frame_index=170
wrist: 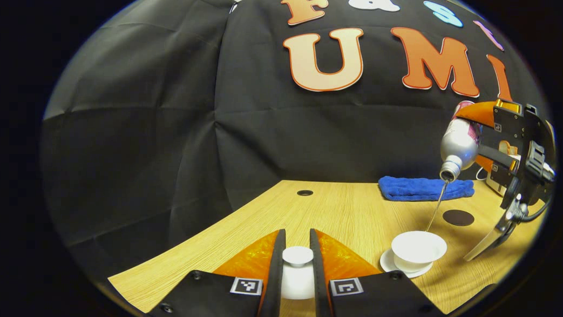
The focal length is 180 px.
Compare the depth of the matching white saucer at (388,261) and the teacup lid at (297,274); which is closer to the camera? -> the teacup lid
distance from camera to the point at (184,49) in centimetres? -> 47.7 cm
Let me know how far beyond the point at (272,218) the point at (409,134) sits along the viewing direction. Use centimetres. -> 8.4 cm
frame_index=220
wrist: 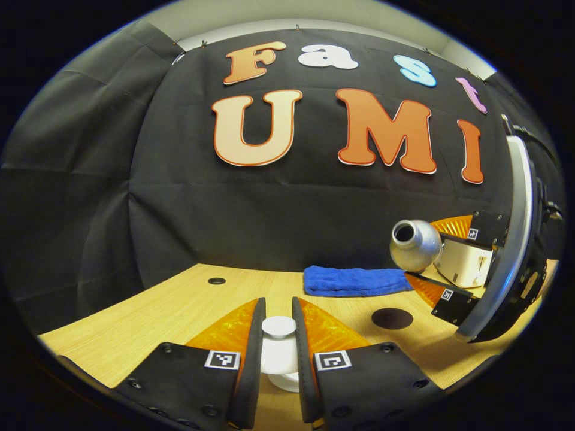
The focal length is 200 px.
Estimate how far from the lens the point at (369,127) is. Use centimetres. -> 53.3 cm
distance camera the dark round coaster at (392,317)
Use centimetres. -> 32.1 cm
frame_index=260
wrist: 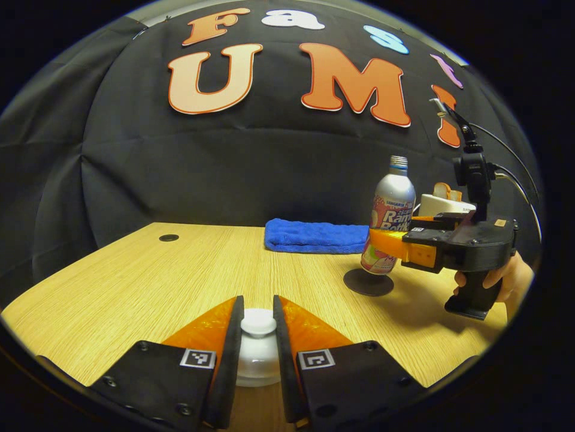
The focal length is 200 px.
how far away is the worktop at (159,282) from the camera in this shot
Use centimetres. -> 25.6 cm
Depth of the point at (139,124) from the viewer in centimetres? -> 41.0 cm
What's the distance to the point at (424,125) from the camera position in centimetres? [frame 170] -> 46.4 cm
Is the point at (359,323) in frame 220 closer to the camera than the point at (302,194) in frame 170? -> yes
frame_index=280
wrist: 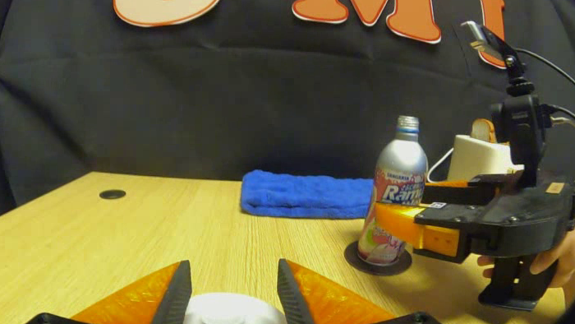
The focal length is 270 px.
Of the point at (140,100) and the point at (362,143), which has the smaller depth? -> the point at (140,100)
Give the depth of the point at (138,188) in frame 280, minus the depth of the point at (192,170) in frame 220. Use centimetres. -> -9.2 cm
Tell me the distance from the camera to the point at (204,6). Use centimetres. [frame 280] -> 45.2 cm
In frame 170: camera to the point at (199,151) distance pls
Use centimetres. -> 64.3 cm
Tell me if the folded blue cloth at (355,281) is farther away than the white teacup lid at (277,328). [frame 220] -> yes
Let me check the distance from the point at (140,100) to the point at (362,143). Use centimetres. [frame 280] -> 52.6 cm
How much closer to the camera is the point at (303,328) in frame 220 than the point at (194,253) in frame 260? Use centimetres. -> 30.1 cm
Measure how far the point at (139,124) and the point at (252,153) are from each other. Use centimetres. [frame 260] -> 40.1 cm
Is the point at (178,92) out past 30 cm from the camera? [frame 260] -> yes
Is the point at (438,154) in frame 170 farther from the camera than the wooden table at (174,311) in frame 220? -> yes
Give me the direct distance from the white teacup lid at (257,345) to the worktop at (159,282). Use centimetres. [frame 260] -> 26.9 cm
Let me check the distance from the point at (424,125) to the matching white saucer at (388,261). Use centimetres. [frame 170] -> 56.2 cm
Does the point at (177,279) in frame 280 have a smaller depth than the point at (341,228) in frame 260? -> yes
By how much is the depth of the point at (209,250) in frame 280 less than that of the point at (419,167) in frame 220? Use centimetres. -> 18.9 cm
